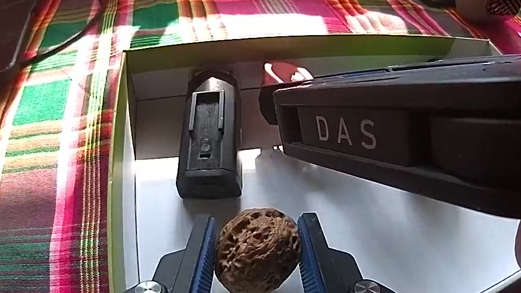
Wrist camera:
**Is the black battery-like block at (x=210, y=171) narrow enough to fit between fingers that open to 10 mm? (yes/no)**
No.

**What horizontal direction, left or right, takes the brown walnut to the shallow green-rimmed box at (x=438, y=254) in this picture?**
Right.

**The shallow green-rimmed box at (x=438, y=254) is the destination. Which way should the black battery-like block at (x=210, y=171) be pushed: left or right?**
Right.

